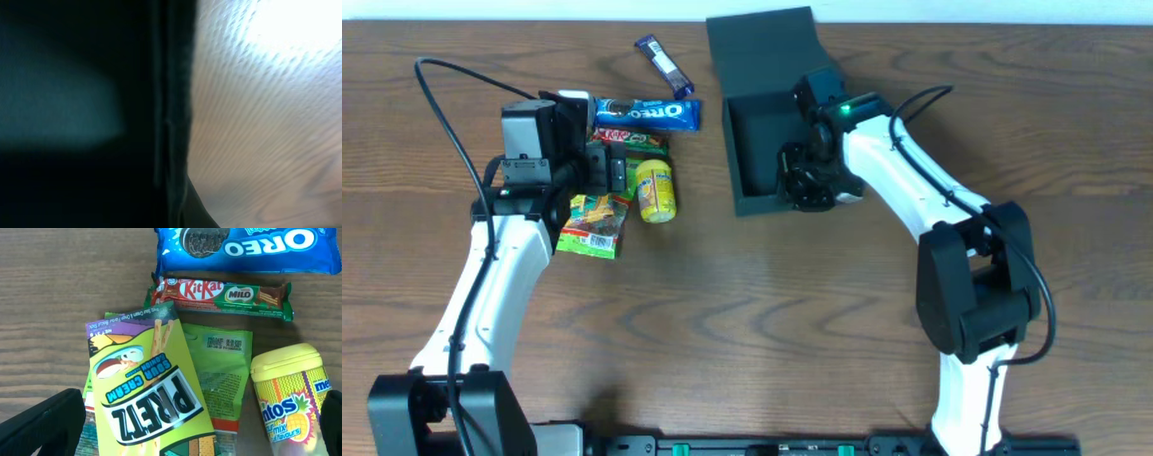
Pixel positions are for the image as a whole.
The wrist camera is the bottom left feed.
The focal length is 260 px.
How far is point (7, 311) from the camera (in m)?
0.253
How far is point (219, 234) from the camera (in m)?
0.239
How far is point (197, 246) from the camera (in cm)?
23.9
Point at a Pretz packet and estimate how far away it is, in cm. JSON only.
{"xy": [146, 384], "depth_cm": 19.7}
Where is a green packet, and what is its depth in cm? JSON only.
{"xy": [218, 368], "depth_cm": 23.2}
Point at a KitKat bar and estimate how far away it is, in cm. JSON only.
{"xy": [222, 296], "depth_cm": 24.0}
